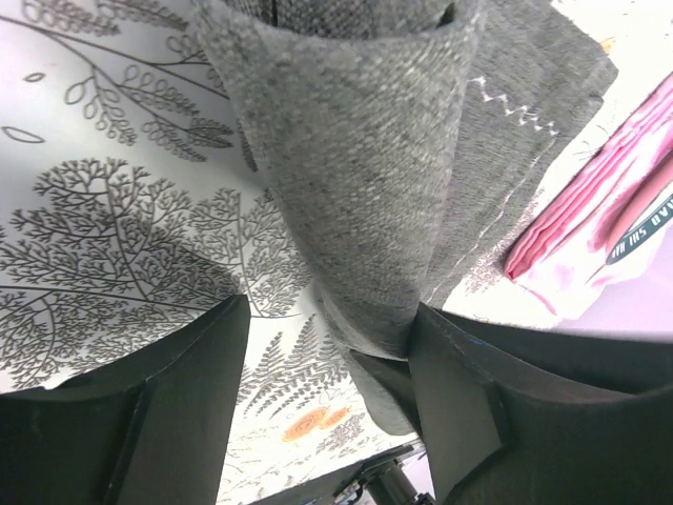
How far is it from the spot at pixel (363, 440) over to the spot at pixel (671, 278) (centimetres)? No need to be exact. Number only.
67

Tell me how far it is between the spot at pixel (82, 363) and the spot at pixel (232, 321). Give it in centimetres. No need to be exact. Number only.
5

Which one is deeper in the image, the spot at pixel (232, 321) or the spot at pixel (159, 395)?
spot at pixel (232, 321)

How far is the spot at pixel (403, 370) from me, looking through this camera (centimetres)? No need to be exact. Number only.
17

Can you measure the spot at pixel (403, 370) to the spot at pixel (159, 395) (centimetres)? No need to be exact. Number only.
11

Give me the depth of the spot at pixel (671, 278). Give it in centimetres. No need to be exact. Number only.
74

